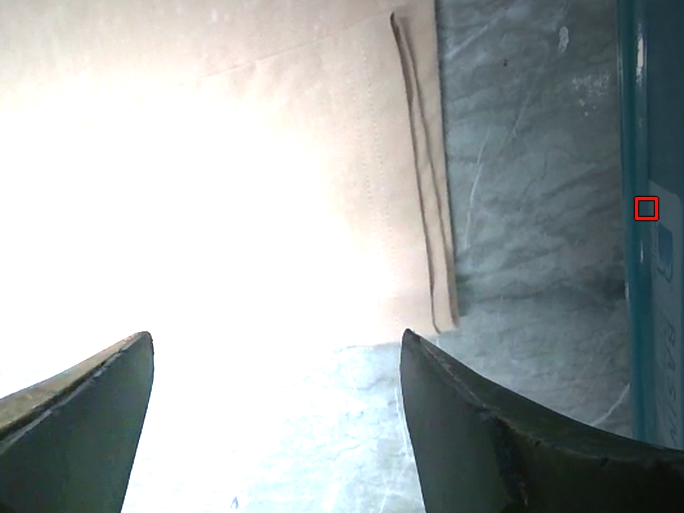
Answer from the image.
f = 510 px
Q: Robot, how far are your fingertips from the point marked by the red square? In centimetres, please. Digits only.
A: 10.3
